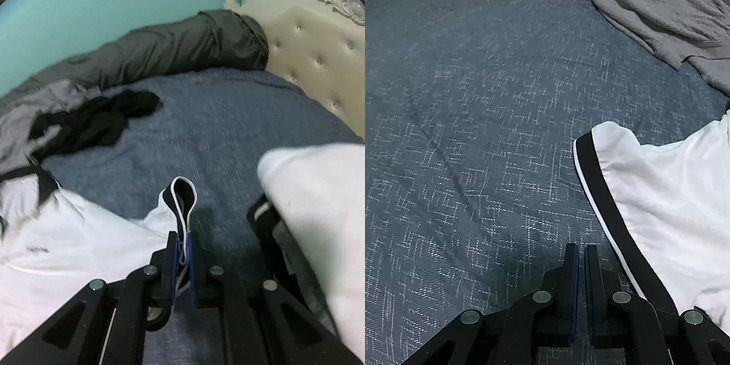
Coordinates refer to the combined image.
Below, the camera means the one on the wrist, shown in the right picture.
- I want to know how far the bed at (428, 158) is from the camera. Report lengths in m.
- About 0.174 meters
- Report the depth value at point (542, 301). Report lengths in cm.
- About 7.0 centimeters
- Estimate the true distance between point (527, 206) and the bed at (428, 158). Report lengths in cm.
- About 9.2 centimeters
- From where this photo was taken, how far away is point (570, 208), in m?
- About 0.165 meters
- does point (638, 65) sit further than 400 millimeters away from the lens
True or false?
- False
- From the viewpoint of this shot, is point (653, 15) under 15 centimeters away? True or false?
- False
